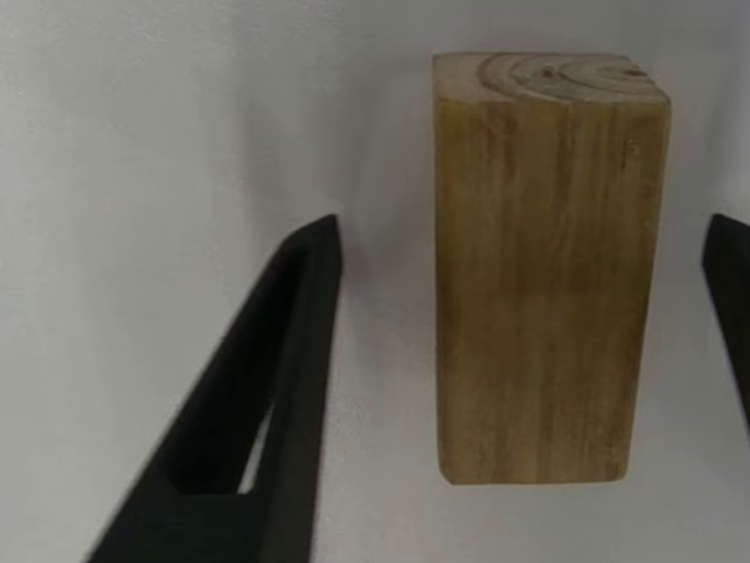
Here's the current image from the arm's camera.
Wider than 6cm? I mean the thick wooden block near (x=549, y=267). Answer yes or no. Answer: no
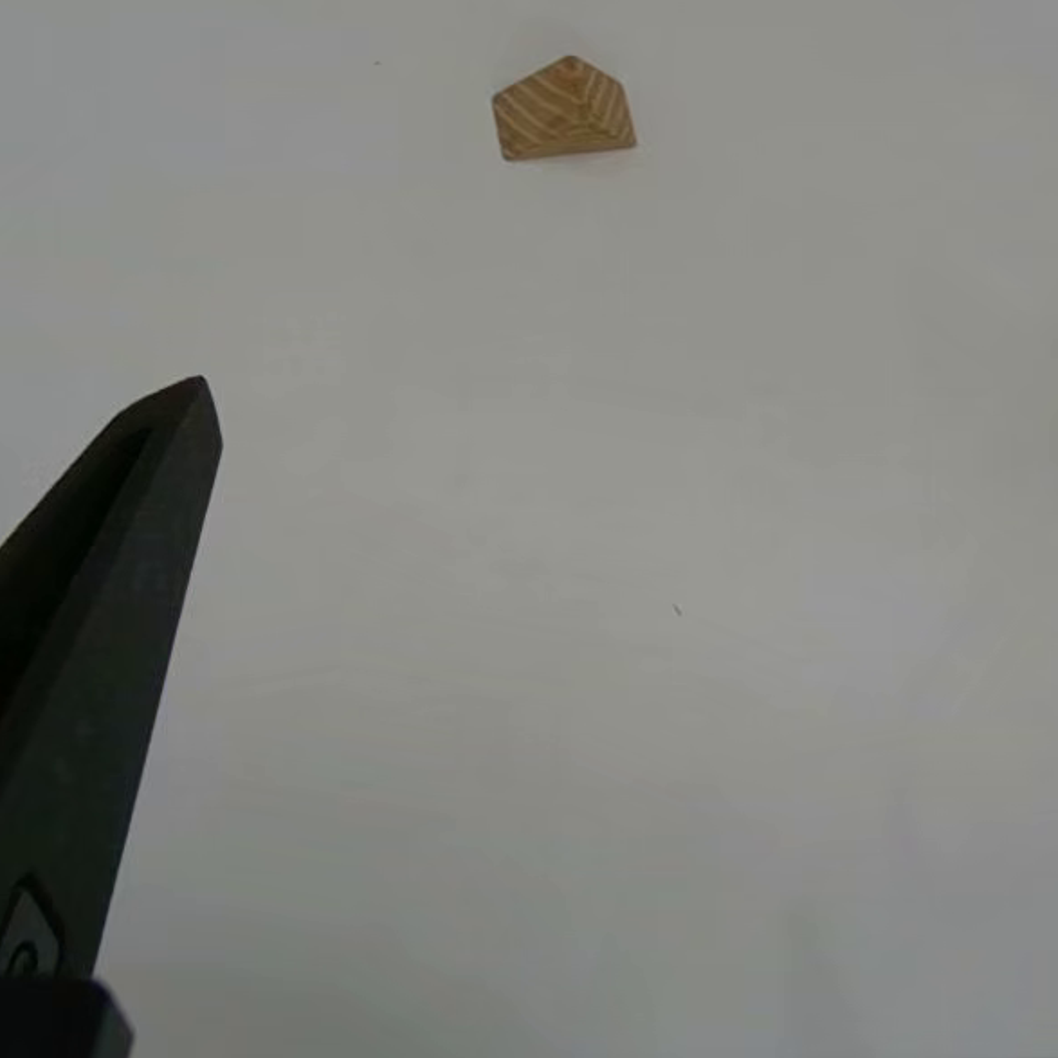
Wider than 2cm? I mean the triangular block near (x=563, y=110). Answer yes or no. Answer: yes
